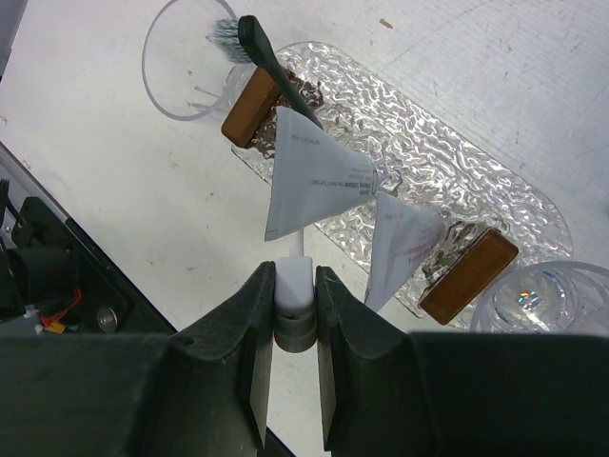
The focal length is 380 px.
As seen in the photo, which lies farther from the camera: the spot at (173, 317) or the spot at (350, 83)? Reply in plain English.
Ranking the spot at (173, 317) and the spot at (350, 83) by depth, the farther comes out as the spot at (173, 317).
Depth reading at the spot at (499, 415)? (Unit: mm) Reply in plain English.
The spot at (499, 415) appears at a camera distance of 29 mm.
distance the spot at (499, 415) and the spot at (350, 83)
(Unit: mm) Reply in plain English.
Measured point to point, the spot at (499, 415) and the spot at (350, 83) are 298 mm apart.
